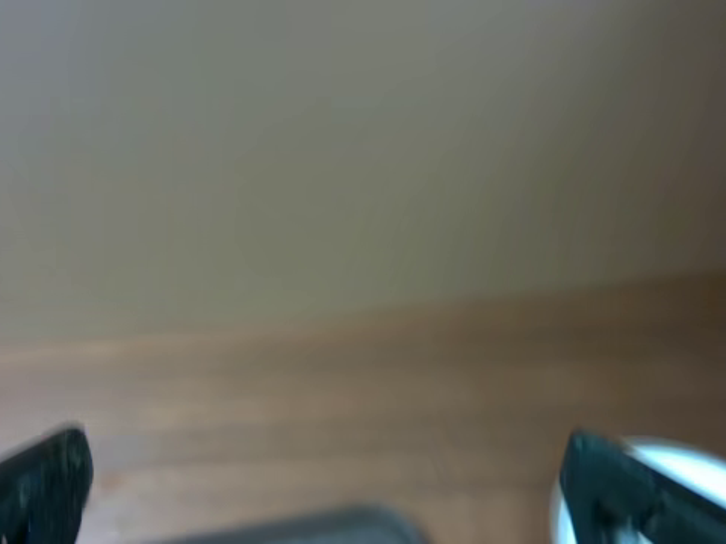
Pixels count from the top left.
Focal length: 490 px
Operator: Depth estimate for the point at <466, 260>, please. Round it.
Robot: About 65 centimetres.
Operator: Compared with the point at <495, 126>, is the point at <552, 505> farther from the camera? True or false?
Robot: False.
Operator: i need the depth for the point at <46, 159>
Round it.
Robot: About 53 centimetres.
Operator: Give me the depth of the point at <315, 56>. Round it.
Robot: About 50 centimetres.
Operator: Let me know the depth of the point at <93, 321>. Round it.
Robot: About 67 centimetres.
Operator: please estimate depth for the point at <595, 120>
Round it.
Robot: About 56 centimetres.
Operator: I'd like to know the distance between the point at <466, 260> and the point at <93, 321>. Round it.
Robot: About 52 centimetres.
